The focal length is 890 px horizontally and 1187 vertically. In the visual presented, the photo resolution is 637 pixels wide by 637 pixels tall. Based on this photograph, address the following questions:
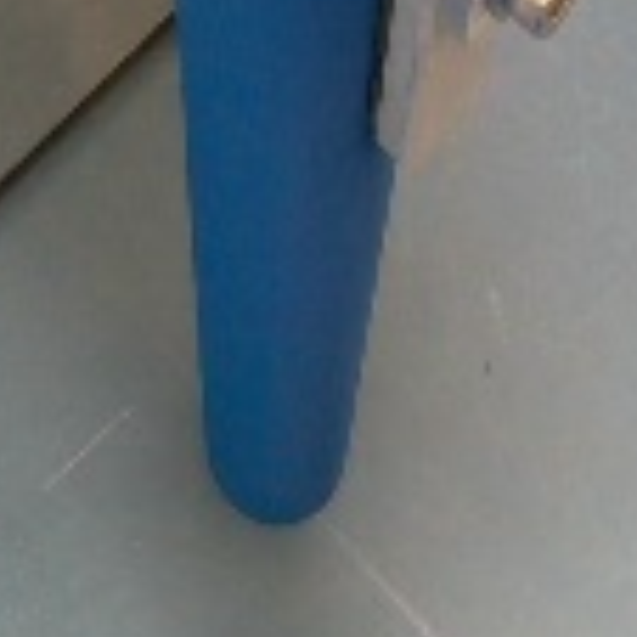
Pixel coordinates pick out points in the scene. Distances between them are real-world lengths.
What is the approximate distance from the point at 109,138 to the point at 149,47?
33 mm

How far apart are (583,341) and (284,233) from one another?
14.0cm

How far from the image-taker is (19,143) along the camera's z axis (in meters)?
0.272

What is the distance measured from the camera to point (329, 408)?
0.216 meters

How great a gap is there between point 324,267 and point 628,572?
12.3 centimetres

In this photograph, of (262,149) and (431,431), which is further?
(431,431)

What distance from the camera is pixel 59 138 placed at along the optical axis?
28.7 cm

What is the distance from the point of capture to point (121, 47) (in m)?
0.292

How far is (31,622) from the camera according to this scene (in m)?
0.228

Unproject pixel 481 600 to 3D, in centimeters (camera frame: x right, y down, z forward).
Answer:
(4.2, 5.4, 24.1)

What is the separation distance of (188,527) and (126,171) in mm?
93

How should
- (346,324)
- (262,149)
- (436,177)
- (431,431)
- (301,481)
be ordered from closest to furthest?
1. (262,149)
2. (346,324)
3. (301,481)
4. (431,431)
5. (436,177)

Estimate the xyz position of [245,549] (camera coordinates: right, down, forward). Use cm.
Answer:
(-2.0, 4.5, 24.0)

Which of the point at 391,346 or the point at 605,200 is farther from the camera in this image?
the point at 605,200

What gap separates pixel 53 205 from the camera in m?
0.277

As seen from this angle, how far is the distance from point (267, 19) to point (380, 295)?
150mm

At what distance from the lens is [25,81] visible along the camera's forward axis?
10.66 inches

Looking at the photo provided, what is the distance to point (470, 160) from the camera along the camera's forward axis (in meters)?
0.296

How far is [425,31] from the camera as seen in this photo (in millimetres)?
120

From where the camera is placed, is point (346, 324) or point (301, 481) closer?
point (346, 324)

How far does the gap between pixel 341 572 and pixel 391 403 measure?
0.132 feet

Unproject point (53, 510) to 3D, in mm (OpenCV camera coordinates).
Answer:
(-72, 38, 239)

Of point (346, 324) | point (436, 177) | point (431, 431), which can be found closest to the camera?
point (346, 324)
